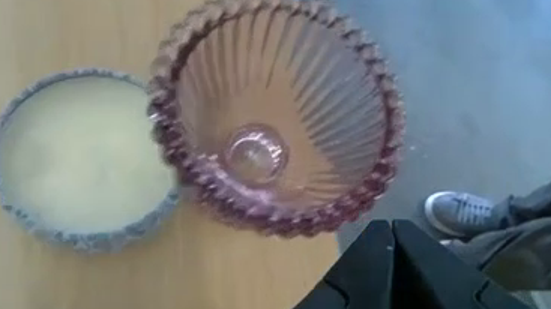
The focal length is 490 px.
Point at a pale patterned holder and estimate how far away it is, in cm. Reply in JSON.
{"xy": [275, 111], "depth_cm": 15.0}
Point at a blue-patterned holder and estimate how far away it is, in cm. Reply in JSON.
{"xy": [89, 242], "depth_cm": 16.0}
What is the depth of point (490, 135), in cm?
144.5
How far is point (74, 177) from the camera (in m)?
0.167
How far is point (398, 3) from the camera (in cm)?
147.3
